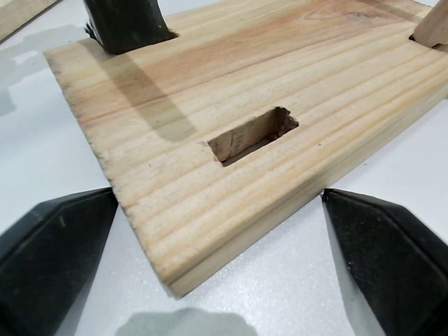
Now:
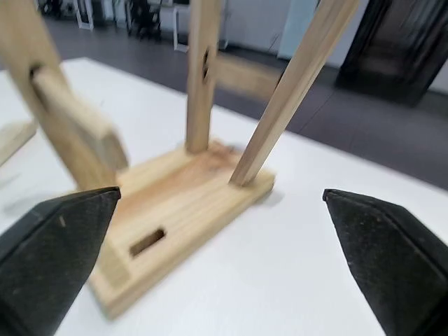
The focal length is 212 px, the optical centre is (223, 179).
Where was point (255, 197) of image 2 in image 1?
out of view
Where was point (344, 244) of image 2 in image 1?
on the gripper
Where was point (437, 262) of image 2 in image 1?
on the gripper
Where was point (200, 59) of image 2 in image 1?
out of view
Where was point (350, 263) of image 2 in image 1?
on the gripper
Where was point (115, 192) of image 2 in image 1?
on the gripper
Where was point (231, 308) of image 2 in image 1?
out of view
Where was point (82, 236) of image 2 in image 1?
on the gripper
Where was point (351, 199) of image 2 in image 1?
on the gripper
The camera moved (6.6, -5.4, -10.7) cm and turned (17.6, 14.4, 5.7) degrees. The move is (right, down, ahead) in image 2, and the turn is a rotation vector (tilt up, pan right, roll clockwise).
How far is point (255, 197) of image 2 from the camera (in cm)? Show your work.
Same point in image 1: out of view, so can't triangulate
Depth: about 28.9 cm
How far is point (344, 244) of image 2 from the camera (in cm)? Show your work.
Same point in image 1: it moves with the camera, so can't triangulate
Depth: about 8.3 cm
